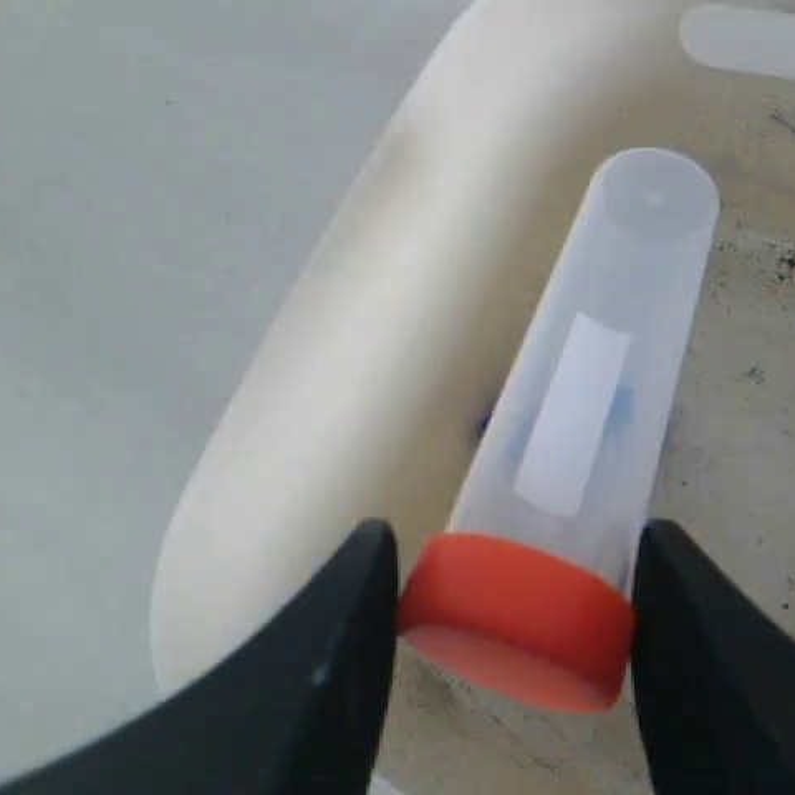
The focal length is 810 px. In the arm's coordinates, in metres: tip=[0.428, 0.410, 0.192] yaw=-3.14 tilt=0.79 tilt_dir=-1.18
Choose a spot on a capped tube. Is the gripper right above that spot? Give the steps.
Capped tube: pixel (597, 363)
Spot straight below the gripper: (516, 578)
Gap right in the image ≈ 0.011 m
Gap up in the image ≈ 0.036 m
Image right, in the arm's axes = (cos(yaw), sin(yaw)) = (cos(-3.14), sin(-3.14)) = (-1.000, -0.002)
Image up, in the arm's axes = (-sin(yaw), cos(yaw)) = (0.002, -1.000)
Move = gap right × image right + gap up × image up = 0.011 × (-1.000, -0.002) + 0.036 × (0.002, -1.000) = (-0.011, -0.036) m
Goal = tip + move = (0.428, 0.410) + (-0.011, -0.036) = (0.417, 0.374) m
Length of the move = √((-0.011)² + (-0.036)²) = 0.038 m
Lined up (within 0.02 m)? 0.038 ≥ 0.02, so no
